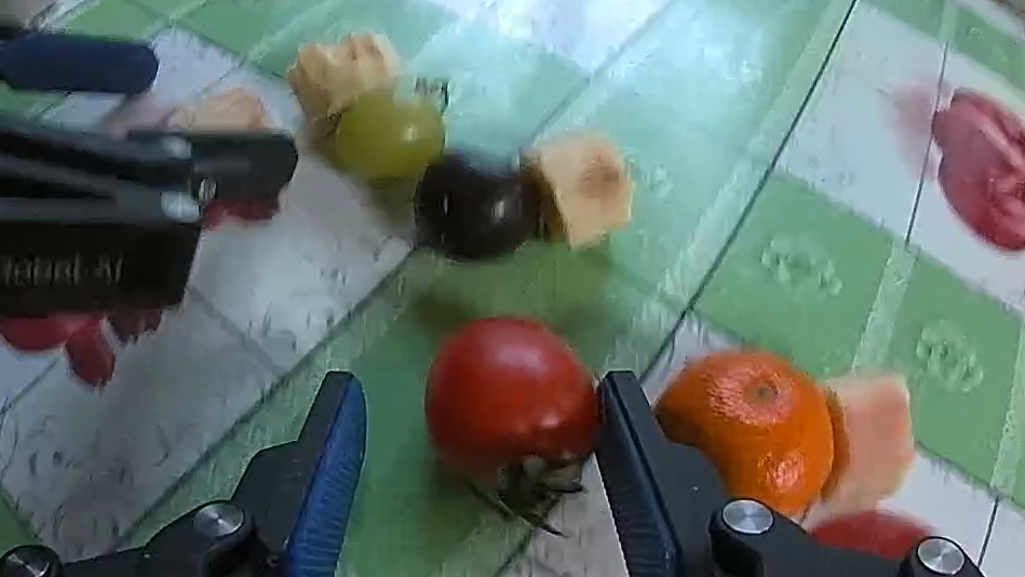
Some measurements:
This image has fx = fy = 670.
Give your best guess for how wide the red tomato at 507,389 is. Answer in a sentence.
My estimate is 30 mm.
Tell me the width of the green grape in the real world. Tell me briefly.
Looks like 28 mm.
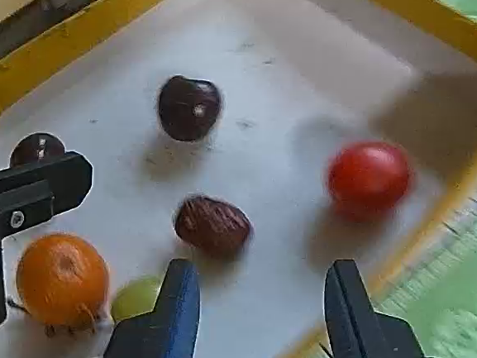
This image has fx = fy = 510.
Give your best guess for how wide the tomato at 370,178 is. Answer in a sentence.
My estimate is 31 mm.
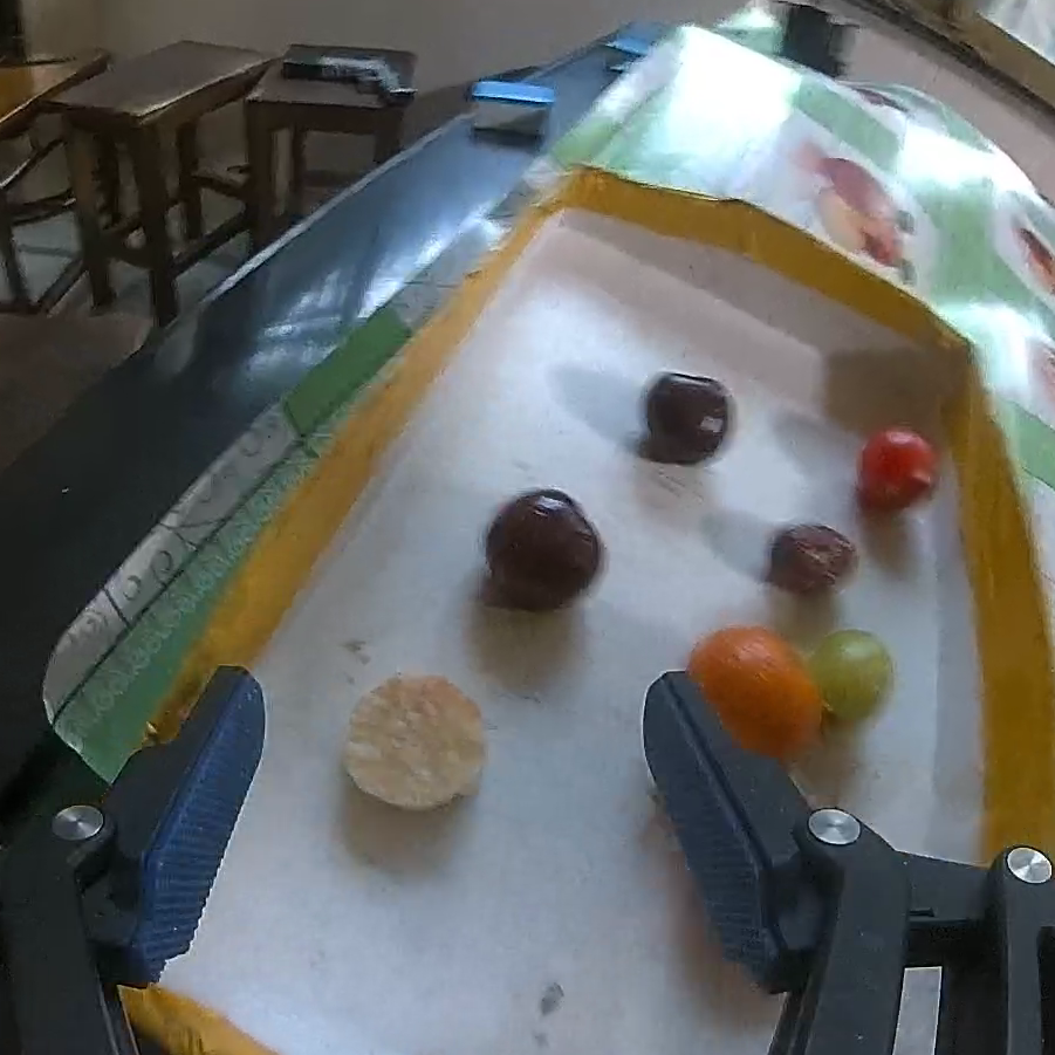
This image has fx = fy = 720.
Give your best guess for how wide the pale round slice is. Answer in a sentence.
My estimate is 29 mm.
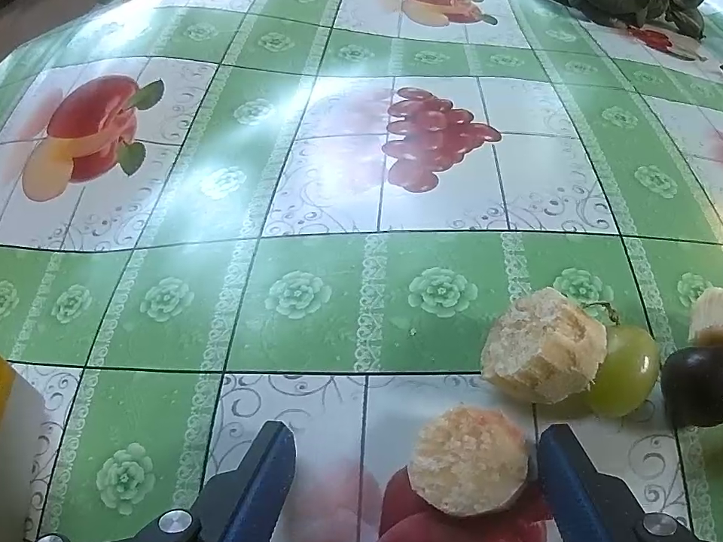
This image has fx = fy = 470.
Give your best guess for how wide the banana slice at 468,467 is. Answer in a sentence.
My estimate is 29 mm.
